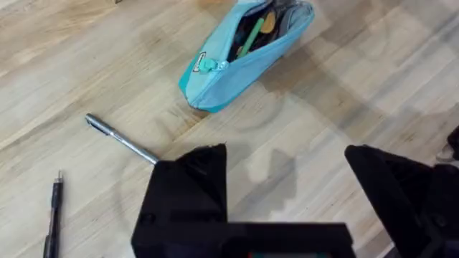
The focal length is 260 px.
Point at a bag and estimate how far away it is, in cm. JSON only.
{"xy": [224, 70], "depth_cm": 33.3}
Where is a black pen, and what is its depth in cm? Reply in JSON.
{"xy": [51, 241], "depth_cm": 35.8}
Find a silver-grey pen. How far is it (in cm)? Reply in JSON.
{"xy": [97, 124], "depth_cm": 38.6}
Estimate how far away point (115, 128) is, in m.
0.397
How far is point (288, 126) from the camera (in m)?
0.435
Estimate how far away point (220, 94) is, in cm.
37.5
